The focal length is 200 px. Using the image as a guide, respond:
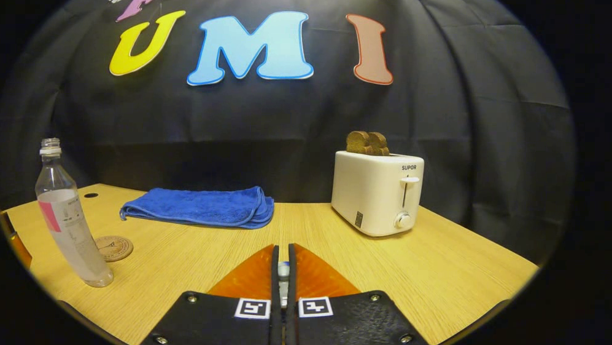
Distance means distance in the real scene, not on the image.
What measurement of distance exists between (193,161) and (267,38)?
0.461 metres

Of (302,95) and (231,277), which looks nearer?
(231,277)

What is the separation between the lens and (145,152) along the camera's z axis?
0.449 metres

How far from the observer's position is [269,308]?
0.064m

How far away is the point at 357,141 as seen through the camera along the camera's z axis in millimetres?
417

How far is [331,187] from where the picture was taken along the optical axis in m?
0.548

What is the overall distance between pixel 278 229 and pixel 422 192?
485 millimetres

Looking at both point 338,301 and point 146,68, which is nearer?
point 338,301

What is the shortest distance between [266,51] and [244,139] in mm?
297

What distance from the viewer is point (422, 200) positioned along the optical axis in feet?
1.876

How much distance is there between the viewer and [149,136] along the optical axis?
17.22 inches

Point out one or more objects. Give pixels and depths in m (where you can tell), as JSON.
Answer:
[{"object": "small white knob", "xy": [283, 270], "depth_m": 0.104}, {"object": "bottle", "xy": [71, 225]}, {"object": "towel", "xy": [201, 206], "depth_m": 0.380}]

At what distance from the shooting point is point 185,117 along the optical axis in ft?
1.463

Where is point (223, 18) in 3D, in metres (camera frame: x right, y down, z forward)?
(-0.243, -0.560, 0.399)

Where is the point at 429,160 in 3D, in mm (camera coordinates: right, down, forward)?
(408, -38, 551)

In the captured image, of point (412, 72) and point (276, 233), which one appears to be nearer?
point (276, 233)

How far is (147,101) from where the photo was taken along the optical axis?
0.410 metres

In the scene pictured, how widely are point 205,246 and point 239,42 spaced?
1.938ft
